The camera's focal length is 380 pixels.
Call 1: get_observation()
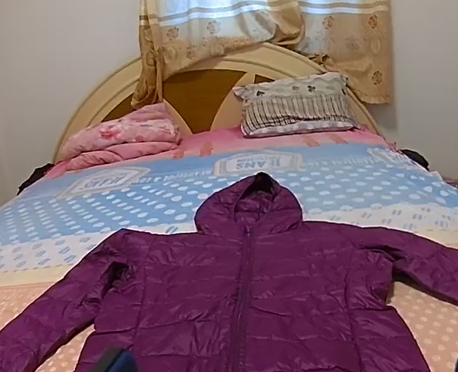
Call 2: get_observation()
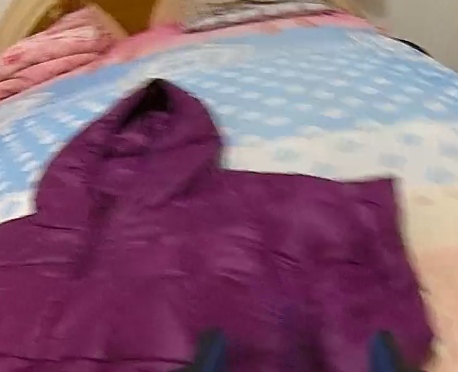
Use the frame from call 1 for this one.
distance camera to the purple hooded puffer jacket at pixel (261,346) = 0.40 meters
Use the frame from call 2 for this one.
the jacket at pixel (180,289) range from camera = 0.25 meters
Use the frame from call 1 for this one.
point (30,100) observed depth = 2.24 meters
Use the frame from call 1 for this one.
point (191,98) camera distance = 2.12 meters
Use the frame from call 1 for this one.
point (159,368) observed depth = 0.41 meters
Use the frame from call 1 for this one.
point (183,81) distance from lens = 2.09 meters
